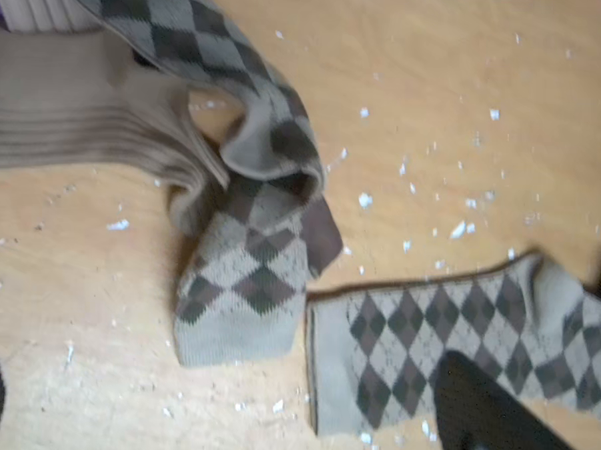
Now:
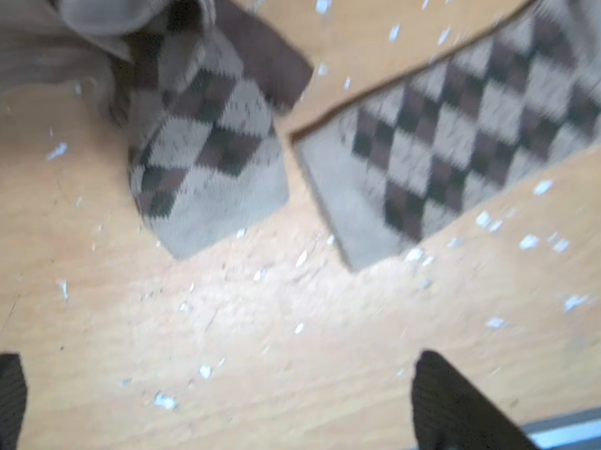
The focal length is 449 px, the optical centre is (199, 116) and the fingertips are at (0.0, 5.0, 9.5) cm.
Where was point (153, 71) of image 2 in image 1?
[246, 207]
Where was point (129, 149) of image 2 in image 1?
[183, 252]
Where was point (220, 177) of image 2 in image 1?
[247, 308]
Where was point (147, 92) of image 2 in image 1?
[234, 221]
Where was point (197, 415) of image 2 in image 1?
out of view
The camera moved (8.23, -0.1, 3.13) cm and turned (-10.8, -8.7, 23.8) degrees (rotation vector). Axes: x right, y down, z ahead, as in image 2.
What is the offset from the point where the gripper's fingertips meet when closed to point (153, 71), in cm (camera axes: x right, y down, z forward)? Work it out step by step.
Match in image 1: (246, 207)
Lens distortion: small
Without the rotation = (246, 207) rotated by (10.8, 8.7, -23.8) degrees = (330, 84)
Parallax in x = 330 - 153 = 177 px
Pixels from centre = 330 - 199 = 131 px
Depth = (focal length * move right - pixels from centre * move ahead) / parallax = (449 * 8.23 - 131 * 3.13) / 177 = (3695.27 - 410.03) / 177 = 3285.24 / 177 = 18.6 cm
Right of the camera: about -1.9 cm
Down from the camera: about -1.7 cm
From the fingertips = (right, down, depth) - fingertips = (-1.9, -1.7, 18.6) - (0.0, 5.0, 9.5) = (-1.9, -6.7, 9.1) cm
Would closing now pinch that exact spot? no
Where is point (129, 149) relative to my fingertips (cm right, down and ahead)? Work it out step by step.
Match in image 1: (183, 252)
Lens distortion: small
Without the rotation = (183, 252) rotated by (10.8, 8.7, -23.8) degrees = (287, 148)
Parallax in x = 287 - 129 = 158 px
Pixels from centre = 287 - 199 = 88 px
Depth = (focal length * move right - pixels from centre * move ahead) / parallax = (449 * 8.23 - 88 * 3.13) / 158 = (3695.27 - 275.44) / 158 = 3419.83 / 158 = 21.6 cm
Right of the camera = (x - centre x) * depth / focal length = (129 - 199) * 21.6 / 449 = -3.4 cm
Down from the camera = (y - centre y) * depth / focal length = (149 - 116) * 21.6 / 449 = 1.6 cm
From the fingertips = (right, down, depth) - fingertips = (-3.4, 1.6, 21.6) - (0.0, 5.0, 9.5) = (-3.4, -3.4, 12.1) cm
Would closing now pinch that exact spot? no
